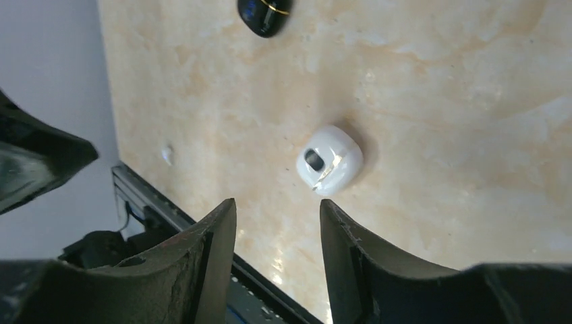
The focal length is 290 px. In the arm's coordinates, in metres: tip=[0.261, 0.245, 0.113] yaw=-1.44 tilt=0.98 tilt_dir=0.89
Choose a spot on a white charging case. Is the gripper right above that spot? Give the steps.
White charging case: pixel (330, 158)
Going straight down, the gripper lands at: (374, 171)
Error right in the picture ≈ -0.023 m
Error up in the picture ≈ 0.010 m
Picture right, in the arm's axes = (cos(yaw), sin(yaw)) = (cos(-1.44), sin(-1.44)) = (0.130, -0.991)
Picture up, in the arm's axes = (-sin(yaw), cos(yaw)) = (0.991, 0.130)
Move = error right × picture right + error up × picture up = -0.023 × (0.130, -0.991) + 0.010 × (0.991, 0.130) = (0.007, 0.024) m
New position = tip + move = (0.261, 0.245) + (0.007, 0.024) = (0.268, 0.269) m
Distance to move = √(0.007² + 0.024²) = 0.025 m
Lined up (within 0.02 m)? 0.025 ≥ 0.02, so no
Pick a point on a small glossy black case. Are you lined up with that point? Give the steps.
Small glossy black case: pixel (265, 13)
Going straight down, the gripper lands at: (374, 171)
Error right in the picture ≈ -0.089 m
Error up in the picture ≈ 0.119 m
Picture right, in the arm's axes = (cos(yaw), sin(yaw)) = (cos(-1.44), sin(-1.44)) = (0.130, -0.991)
Picture up, in the arm's axes = (-sin(yaw), cos(yaw)) = (0.991, 0.130)
Move = error right × picture right + error up × picture up = -0.089 × (0.130, -0.991) + 0.119 × (0.991, 0.130) = (0.106, 0.104) m
New position = tip + move = (0.261, 0.245) + (0.106, 0.104) = (0.367, 0.349) m
Distance to move = √(0.106² + 0.104²) = 0.148 m
Lined up (within 0.02 m)? 0.148 ≥ 0.02, so no
